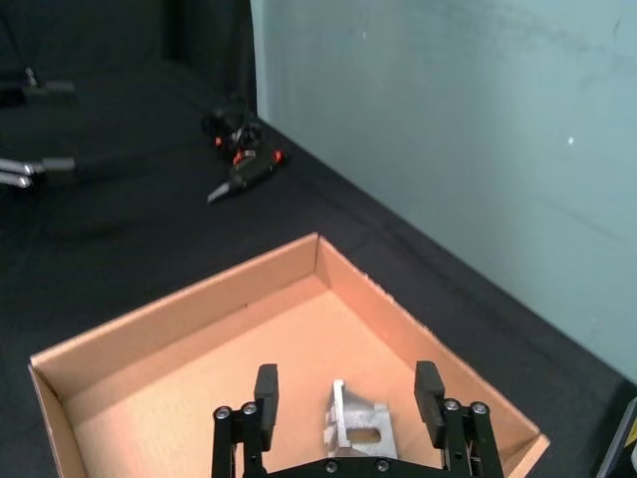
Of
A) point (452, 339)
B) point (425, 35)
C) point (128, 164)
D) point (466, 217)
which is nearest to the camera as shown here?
point (452, 339)

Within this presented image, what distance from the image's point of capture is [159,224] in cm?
36.6

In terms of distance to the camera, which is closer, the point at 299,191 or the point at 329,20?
the point at 299,191

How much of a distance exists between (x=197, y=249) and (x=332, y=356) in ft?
0.507

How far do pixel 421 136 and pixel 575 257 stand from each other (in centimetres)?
30.9

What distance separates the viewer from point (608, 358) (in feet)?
1.857

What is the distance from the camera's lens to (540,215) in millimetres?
569

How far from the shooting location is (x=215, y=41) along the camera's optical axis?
85.8 cm

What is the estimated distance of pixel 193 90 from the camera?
60.9cm

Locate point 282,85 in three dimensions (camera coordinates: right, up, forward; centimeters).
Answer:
(-8.9, 38.9, 98.4)

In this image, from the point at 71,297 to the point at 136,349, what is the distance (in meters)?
0.086

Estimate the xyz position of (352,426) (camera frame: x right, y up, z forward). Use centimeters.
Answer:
(2.1, -11.0, 22.9)

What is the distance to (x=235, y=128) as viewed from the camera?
0.446 m

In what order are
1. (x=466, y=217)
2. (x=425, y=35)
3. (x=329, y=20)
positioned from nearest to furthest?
(x=425, y=35)
(x=466, y=217)
(x=329, y=20)

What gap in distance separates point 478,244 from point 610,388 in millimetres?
419

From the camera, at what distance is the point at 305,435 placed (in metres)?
0.231

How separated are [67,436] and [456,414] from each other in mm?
199

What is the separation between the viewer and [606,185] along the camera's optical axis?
487mm

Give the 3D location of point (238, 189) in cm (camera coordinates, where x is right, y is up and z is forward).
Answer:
(-8.2, 5.2, 40.8)

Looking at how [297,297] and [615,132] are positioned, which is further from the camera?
[615,132]

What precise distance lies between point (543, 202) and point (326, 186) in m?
0.336

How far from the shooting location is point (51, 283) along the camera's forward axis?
30.1 cm

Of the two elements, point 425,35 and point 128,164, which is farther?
point 425,35
